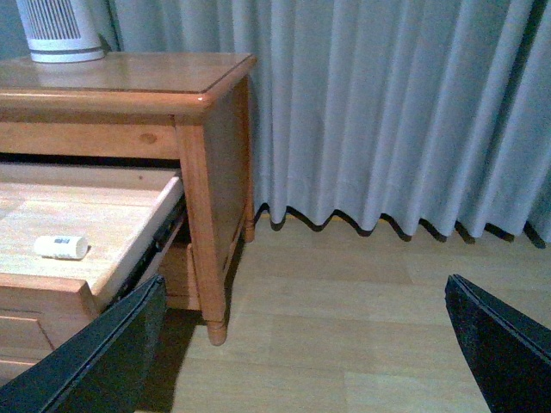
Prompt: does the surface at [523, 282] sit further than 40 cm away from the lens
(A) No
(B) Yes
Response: (B) Yes

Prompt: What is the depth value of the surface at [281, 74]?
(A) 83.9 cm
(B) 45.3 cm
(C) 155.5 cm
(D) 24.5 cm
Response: (A) 83.9 cm

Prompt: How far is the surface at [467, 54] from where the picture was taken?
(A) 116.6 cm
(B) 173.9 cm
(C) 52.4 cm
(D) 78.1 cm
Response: (D) 78.1 cm

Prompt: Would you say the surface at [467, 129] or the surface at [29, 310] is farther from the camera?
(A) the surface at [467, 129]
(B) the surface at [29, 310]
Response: (A) the surface at [467, 129]

